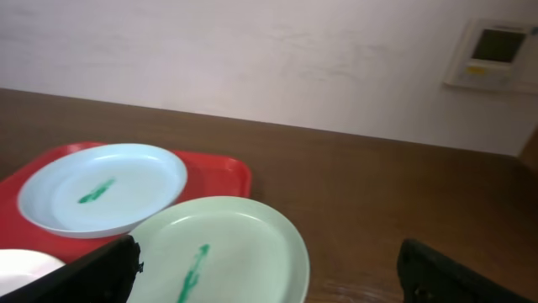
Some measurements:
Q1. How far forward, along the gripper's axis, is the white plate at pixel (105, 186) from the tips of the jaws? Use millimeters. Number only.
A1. 239

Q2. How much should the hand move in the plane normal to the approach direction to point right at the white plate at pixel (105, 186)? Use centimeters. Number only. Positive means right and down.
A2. -21.9, 12.4

